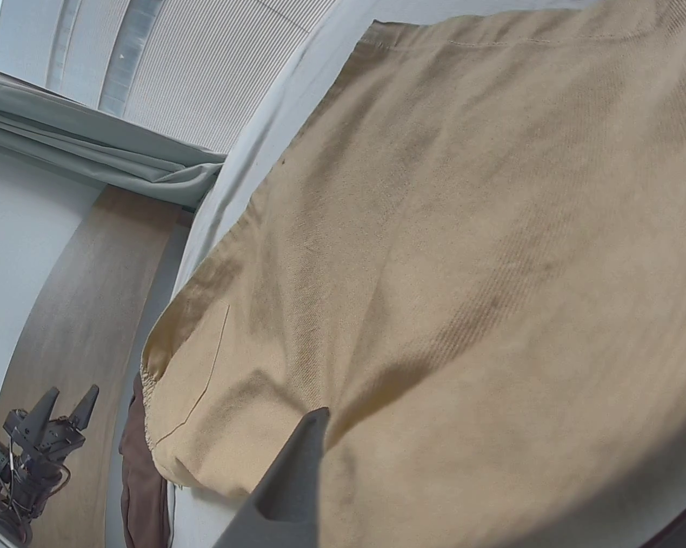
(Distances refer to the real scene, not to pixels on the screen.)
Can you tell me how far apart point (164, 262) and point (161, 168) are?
0.41 m

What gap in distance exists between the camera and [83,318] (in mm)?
726

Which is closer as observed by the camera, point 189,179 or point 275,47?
point 275,47

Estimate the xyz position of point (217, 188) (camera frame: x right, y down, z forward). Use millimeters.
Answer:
(-451, -305, 922)

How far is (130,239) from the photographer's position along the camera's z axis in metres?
0.99

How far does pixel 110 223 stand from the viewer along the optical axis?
0.96 meters

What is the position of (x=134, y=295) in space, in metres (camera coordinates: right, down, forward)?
(-0.784, 0.084, 0.899)

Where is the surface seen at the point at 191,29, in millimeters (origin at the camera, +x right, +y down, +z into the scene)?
(-534, -873, 709)

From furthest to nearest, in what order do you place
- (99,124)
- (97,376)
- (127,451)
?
(99,124) → (97,376) → (127,451)

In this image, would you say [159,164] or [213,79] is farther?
[159,164]

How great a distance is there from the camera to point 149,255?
3.340 ft

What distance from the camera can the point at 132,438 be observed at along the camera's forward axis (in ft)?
1.17

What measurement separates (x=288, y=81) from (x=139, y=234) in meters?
0.95

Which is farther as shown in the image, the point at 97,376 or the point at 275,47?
the point at 275,47

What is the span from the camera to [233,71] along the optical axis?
0.88 metres

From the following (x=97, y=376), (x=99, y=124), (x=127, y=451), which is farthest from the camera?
(x=99, y=124)

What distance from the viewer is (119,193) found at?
1.05 m

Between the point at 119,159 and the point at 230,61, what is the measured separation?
62.2 centimetres

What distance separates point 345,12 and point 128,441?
2.768ft

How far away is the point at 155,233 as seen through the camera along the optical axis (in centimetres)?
108.6

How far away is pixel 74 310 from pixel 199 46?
1047 millimetres

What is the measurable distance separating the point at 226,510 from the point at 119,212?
1318 mm

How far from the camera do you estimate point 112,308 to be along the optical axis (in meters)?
0.81
